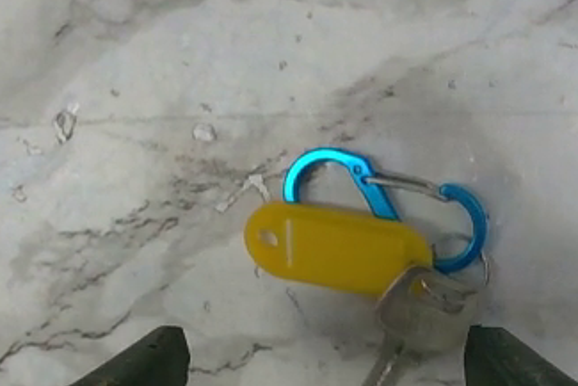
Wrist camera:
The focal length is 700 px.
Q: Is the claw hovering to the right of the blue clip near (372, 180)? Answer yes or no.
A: no
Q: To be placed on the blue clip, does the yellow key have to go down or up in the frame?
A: up
